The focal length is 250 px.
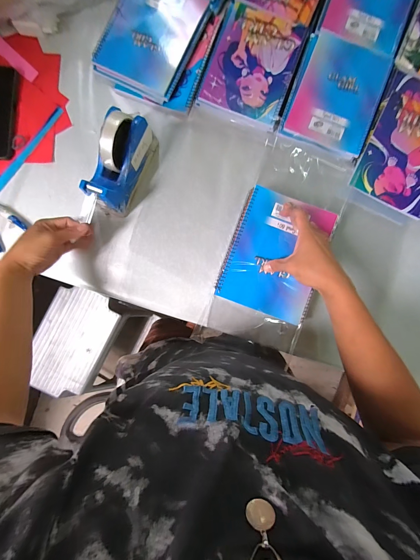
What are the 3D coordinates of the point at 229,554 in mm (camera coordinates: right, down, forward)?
(11, 148, 137)

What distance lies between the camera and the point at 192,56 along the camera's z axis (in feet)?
1.564

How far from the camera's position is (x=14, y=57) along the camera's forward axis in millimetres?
481

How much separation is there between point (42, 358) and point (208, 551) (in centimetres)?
93.7

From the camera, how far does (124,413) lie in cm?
24.5

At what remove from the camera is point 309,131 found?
18.38 inches

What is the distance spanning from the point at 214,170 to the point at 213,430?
0.433 metres

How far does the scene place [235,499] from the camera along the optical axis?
161 millimetres

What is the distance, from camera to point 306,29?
470 mm

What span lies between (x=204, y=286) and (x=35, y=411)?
1.285 metres

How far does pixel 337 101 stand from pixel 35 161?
578 mm

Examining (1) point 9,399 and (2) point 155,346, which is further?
(2) point 155,346

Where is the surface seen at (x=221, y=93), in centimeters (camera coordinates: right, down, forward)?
(2.2, -34.0, 46.2)

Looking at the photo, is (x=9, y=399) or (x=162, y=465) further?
(x=9, y=399)

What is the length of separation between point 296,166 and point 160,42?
340 mm

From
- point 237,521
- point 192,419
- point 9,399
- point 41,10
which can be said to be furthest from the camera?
point 41,10

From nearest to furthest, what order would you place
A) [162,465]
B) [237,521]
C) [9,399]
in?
[237,521] → [162,465] → [9,399]

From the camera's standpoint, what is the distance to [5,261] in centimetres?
35.1

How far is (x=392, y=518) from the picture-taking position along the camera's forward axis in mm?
168

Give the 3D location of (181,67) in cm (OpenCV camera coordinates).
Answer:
(-5.3, -39.5, 47.1)

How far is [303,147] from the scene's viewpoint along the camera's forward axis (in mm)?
466

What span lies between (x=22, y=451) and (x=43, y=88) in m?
0.598
